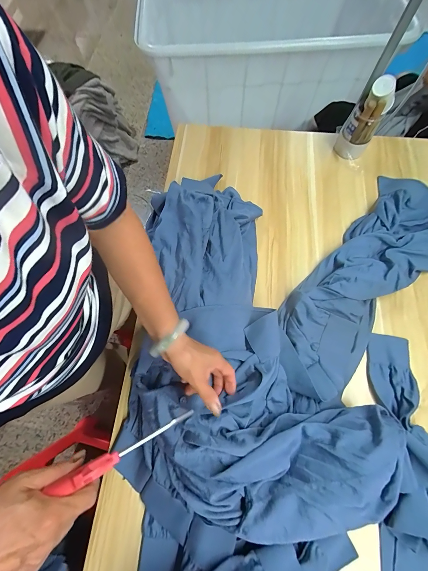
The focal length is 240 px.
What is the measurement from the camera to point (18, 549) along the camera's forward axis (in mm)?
211

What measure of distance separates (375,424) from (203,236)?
0.442m

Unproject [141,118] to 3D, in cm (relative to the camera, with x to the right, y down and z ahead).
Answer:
(-50.2, -116.3, 170.0)

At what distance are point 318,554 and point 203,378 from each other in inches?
13.17

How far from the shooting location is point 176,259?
49.5 centimetres

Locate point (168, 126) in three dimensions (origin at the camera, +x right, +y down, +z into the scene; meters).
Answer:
(-0.297, -1.038, 1.592)

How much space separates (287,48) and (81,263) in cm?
101.7

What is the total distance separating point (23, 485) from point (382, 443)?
459mm

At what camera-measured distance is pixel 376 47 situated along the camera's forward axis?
802mm

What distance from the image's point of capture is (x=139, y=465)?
43.1cm

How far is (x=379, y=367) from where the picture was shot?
0.503 m

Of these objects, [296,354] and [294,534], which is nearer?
[294,534]

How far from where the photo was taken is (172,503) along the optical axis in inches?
16.04

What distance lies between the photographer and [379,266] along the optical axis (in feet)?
1.787

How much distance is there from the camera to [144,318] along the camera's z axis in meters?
0.348

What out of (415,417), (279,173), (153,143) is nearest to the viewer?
(415,417)

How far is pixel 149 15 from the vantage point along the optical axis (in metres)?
0.904

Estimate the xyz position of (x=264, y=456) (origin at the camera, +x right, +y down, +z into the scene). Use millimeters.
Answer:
(76, 258, 368)

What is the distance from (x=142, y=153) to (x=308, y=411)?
5.621 ft

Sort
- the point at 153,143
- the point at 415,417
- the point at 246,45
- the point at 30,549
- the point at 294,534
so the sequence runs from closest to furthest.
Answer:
the point at 30,549
the point at 294,534
the point at 415,417
the point at 246,45
the point at 153,143

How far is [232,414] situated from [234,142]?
2.235 ft

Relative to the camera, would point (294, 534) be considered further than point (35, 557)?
Yes

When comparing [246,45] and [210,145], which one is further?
[246,45]
